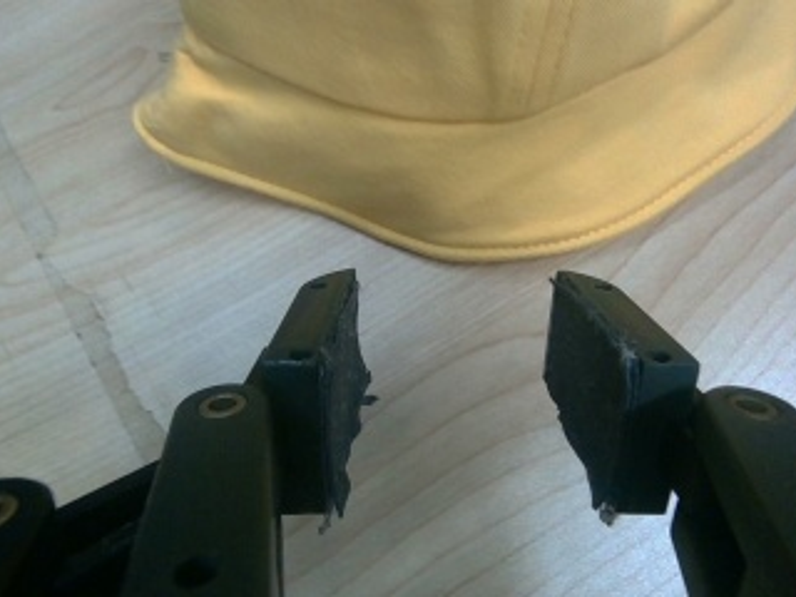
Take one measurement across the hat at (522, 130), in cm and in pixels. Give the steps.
True size ≈ 18.5 cm
Edge pixels: (138, 130), (772, 130)
Size in pixels = 772 − 138 = 634 px
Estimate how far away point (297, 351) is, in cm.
7.9
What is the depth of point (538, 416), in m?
0.150
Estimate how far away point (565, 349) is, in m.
0.098
